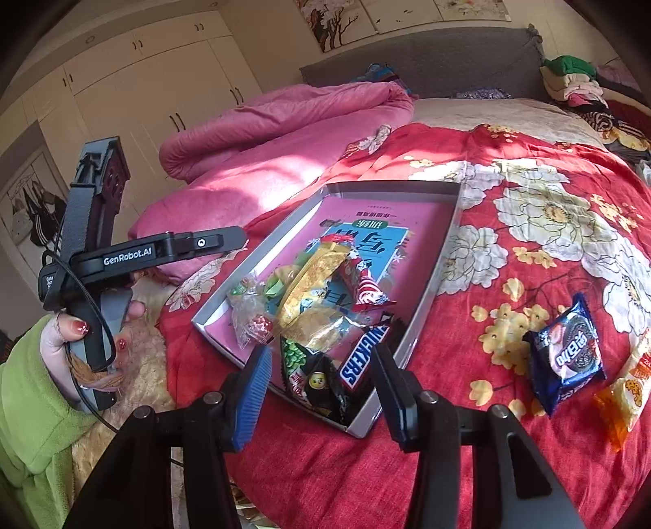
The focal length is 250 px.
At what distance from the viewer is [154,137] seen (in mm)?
1553

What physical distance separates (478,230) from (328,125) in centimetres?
60.3

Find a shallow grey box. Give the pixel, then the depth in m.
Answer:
[440, 267], 0.203 m

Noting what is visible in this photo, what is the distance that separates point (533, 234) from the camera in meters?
0.20

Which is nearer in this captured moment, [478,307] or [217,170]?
[478,307]

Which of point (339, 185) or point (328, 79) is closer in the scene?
point (339, 185)

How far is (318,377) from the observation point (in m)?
0.14

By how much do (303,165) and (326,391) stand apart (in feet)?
1.61

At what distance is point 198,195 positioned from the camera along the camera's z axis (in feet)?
1.40

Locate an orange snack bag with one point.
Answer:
(628, 390)

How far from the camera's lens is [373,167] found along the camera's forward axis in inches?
17.50

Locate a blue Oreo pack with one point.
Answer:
(567, 354)

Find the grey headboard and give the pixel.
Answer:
(427, 60)

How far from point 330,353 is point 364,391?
0.04m

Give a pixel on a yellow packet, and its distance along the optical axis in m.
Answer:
(313,276), 0.230 m

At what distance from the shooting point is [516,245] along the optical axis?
19.7 cm

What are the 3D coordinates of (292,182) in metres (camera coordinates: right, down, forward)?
(-0.062, -0.213, 0.485)

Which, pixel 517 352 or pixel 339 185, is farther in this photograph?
pixel 339 185

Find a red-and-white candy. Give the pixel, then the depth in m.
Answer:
(364, 287), 0.209 m

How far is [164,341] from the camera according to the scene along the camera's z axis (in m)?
0.31

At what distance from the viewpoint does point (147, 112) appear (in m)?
1.41

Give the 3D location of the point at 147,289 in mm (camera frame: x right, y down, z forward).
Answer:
(-437, 12, 513)

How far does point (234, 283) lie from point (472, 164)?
1.427ft
